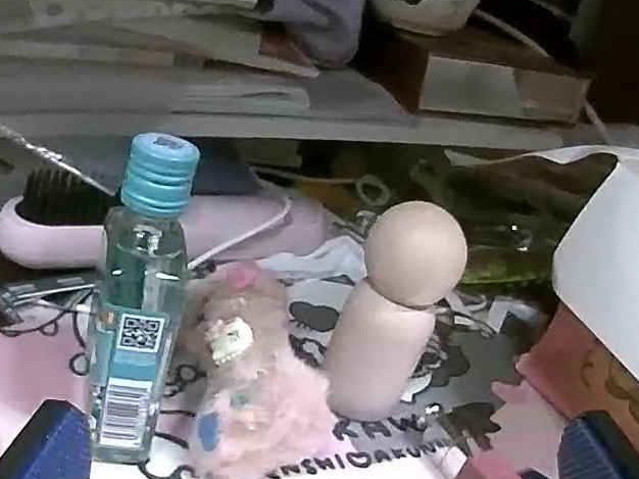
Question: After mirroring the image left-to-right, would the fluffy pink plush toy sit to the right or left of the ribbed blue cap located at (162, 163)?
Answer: Left

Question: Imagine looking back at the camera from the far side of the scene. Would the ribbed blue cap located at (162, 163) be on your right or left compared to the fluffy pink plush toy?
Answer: Right

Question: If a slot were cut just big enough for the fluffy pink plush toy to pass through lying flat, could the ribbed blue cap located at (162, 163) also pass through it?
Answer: Yes

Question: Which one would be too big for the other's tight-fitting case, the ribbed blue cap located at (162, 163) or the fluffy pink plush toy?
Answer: The fluffy pink plush toy

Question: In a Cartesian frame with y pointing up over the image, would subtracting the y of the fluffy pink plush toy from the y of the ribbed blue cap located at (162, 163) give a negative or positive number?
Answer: Positive

